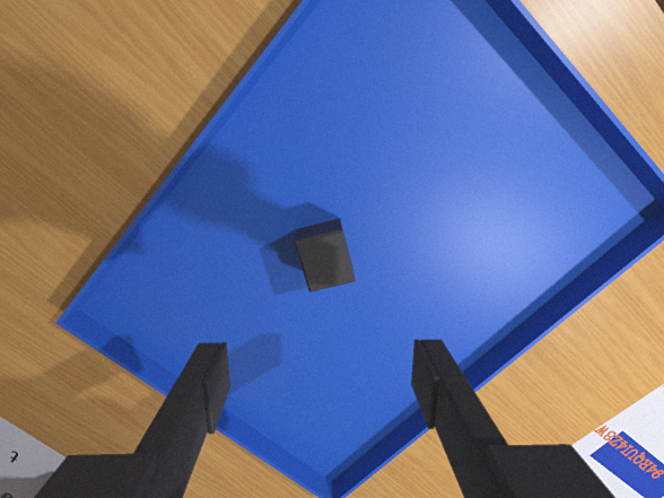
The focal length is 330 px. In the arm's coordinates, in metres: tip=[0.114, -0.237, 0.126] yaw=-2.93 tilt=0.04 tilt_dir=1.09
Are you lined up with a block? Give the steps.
Block: at (324, 255)
Spot straight below the gripper: (322, 276)
Gap right in the image ≈ 0.001 m
Gap up in the image ≈ 0.022 m
Image right, in the arm's axes = (cos(yaw), sin(yaw)) = (cos(-2.93), sin(-2.93)) = (-0.978, -0.210)
Image up, in the arm's axes = (-sin(yaw), cos(yaw)) = (0.210, -0.978)
Move = gap right · image right + gap up · image up = 0.001 · (-0.978, -0.210) + 0.022 · (0.210, -0.978) = (0.004, -0.022) m
Target = tip + move = (0.114, -0.237) + (0.004, -0.022) = (0.118, -0.259) m
Distance to move = √(0.004² + (-0.022)²) = 0.022 m
Lined up (within 0.02 m)? 0.022 ≥ 0.02, so no
